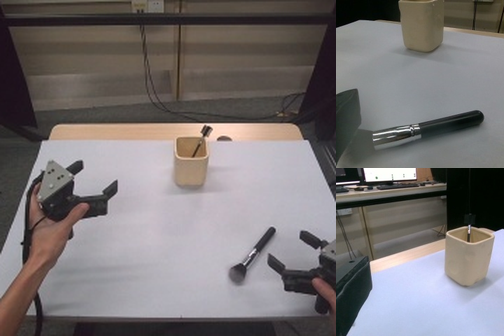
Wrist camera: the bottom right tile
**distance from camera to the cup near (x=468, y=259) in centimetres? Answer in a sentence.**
The cup near (x=468, y=259) sits 29.5cm from the camera.

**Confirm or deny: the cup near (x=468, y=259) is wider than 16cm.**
no

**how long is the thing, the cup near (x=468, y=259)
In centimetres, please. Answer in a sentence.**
The span of the cup near (x=468, y=259) along its longest direction is 13.7cm.

